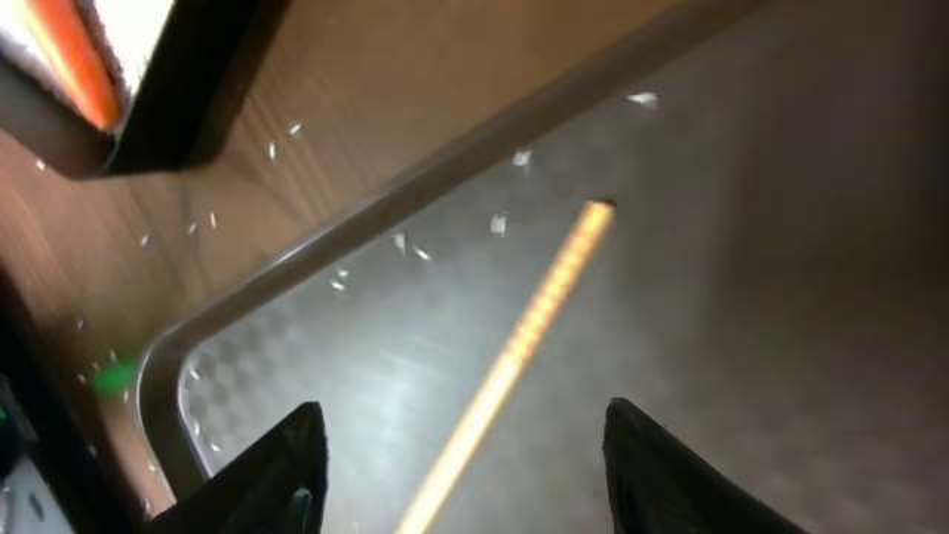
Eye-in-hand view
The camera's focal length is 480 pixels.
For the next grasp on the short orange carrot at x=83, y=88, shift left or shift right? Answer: Left.
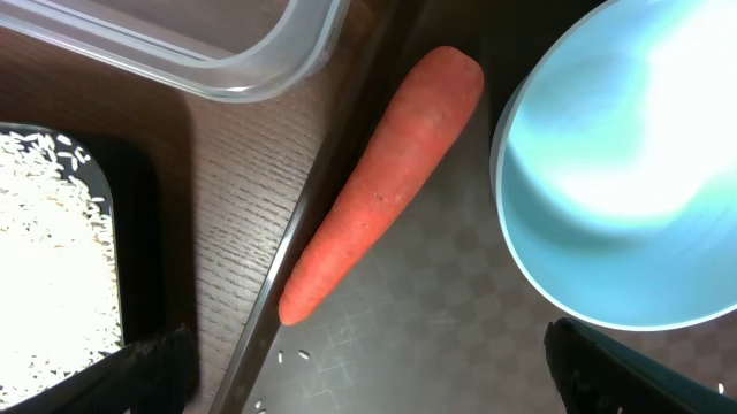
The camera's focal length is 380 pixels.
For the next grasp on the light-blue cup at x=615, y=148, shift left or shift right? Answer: Right.
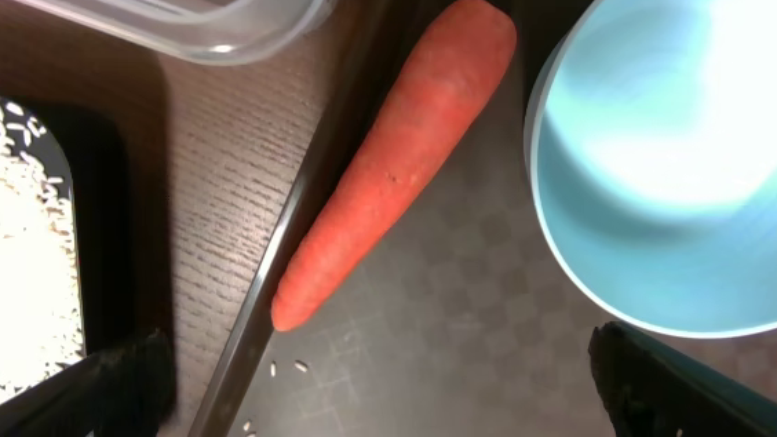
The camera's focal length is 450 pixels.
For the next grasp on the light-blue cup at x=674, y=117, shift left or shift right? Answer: Right.
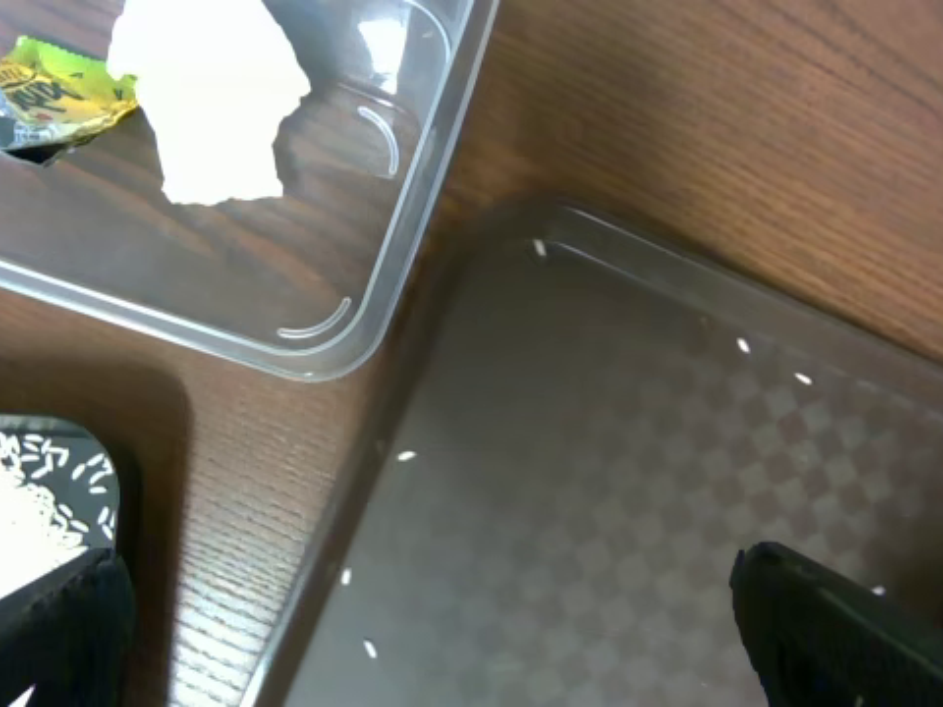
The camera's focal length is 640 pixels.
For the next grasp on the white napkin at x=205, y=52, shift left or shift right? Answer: Left.
